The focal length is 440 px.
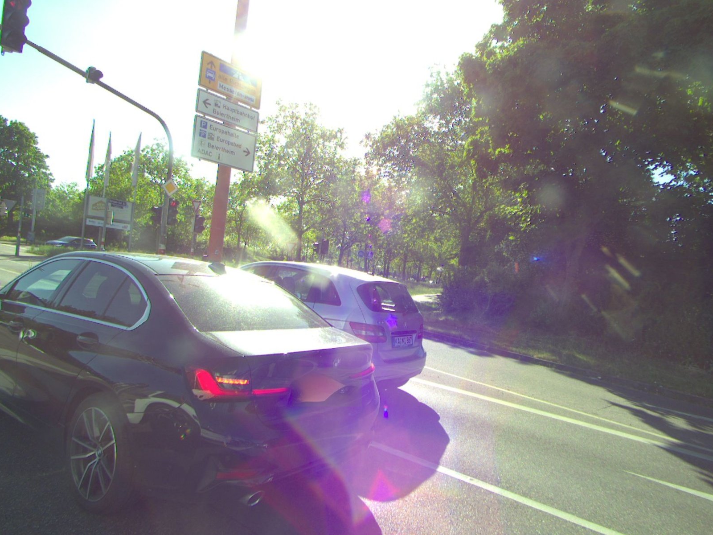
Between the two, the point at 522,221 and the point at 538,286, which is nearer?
the point at 522,221

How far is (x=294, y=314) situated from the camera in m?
3.30

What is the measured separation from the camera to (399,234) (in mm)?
30536

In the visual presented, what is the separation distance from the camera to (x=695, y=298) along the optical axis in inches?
513

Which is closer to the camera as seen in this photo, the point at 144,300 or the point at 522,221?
the point at 144,300

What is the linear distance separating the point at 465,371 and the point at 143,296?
7.06 metres

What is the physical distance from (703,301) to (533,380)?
792 centimetres

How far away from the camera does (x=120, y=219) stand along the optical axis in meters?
35.5

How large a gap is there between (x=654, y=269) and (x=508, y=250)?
6.05 meters

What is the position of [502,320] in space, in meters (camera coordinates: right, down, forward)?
(5.09, 1.77, 15.07)

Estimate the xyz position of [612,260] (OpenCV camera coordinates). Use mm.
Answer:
(9740, -270, 16380)

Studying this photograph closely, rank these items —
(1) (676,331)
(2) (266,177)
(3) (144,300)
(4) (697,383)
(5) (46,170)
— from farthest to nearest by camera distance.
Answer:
1. (5) (46,170)
2. (2) (266,177)
3. (1) (676,331)
4. (4) (697,383)
5. (3) (144,300)

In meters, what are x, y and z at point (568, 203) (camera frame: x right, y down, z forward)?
(5.82, -1.67, 11.93)

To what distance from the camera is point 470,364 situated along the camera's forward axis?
9.38 metres

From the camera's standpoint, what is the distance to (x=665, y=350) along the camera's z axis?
36.3 ft

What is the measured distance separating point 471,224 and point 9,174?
2084 inches

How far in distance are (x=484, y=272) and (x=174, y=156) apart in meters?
32.5

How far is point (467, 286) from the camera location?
57.8 feet

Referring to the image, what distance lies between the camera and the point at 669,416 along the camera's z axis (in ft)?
22.6

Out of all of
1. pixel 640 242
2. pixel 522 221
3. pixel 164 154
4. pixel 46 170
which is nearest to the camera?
pixel 522 221

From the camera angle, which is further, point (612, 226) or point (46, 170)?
point (46, 170)

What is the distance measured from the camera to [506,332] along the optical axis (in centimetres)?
1411

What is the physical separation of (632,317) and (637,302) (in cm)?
43
